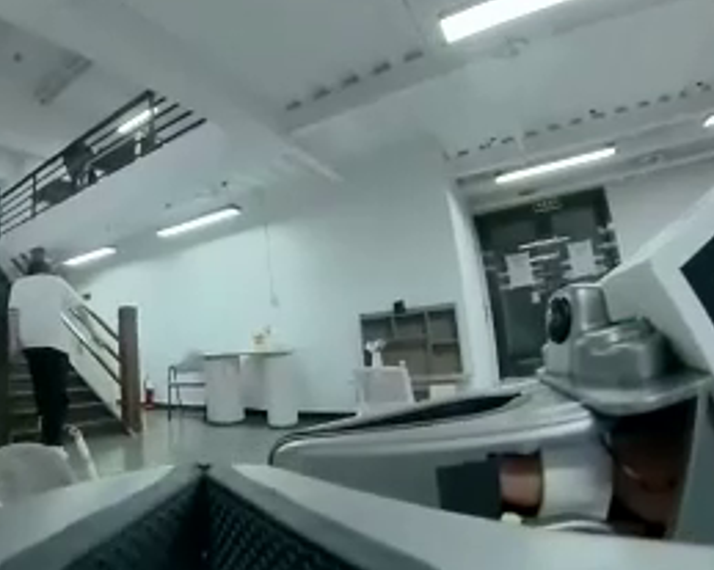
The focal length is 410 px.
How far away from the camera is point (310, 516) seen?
0.078m

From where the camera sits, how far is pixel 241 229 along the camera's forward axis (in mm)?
4498

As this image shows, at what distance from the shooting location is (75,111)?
12.616 feet

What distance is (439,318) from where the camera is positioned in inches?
148.95

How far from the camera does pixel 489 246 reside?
20.417 feet

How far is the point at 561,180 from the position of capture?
554.7 cm

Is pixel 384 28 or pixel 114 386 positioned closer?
pixel 384 28

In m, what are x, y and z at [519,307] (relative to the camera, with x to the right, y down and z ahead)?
(2.278, 0.308, 6.092)

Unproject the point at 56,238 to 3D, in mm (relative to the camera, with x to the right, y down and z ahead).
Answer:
(-3708, -594, 4267)

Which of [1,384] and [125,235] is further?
[125,235]

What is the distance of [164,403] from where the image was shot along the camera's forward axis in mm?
4487

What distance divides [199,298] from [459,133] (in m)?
3.262

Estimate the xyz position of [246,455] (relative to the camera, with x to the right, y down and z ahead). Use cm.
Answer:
(-76.3, 130.4, 295.9)

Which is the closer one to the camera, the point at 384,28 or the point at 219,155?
the point at 384,28

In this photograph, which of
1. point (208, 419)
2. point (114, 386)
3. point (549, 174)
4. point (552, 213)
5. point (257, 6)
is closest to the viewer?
point (257, 6)

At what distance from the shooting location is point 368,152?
416.8 cm

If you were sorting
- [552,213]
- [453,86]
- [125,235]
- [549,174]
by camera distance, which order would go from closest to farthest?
[453,86], [125,235], [549,174], [552,213]

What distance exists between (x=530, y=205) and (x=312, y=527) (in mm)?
6617

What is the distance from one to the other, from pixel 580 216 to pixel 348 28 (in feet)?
15.634

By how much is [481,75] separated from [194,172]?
2.653 m

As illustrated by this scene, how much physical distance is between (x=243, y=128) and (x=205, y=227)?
218.6 centimetres

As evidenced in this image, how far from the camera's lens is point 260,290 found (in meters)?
4.362

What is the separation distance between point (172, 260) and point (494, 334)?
4.505 meters
